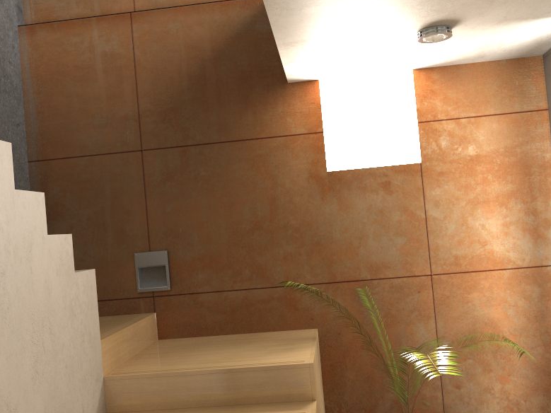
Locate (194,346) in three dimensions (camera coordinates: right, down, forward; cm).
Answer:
(-49, 84, 377)

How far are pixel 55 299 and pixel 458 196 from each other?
2.51m

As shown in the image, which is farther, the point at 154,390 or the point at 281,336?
the point at 281,336

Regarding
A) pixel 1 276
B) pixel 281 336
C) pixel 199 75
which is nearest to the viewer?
pixel 1 276

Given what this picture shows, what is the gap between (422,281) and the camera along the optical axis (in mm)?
3978

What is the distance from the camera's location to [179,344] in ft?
12.7

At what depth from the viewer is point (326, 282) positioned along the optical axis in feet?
13.2

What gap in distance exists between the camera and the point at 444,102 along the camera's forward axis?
4.00 m

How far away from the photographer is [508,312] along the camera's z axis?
3924mm

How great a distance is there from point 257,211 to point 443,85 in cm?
143

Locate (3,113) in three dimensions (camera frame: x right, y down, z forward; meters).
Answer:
(-1.72, -0.59, 3.96)

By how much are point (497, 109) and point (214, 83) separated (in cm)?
182

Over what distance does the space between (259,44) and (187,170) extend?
95 centimetres

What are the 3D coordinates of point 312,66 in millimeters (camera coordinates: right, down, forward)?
(218, -829, 3729)

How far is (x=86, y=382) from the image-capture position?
2909 mm

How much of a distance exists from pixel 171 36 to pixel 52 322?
225 cm

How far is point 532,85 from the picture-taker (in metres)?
3.95

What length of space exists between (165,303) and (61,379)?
1.48 m

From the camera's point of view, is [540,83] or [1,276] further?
[540,83]

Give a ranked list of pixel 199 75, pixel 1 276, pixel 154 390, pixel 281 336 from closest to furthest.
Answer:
pixel 1 276, pixel 154 390, pixel 281 336, pixel 199 75

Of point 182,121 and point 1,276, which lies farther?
point 182,121

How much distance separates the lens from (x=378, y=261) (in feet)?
13.1

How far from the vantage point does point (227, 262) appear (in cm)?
409
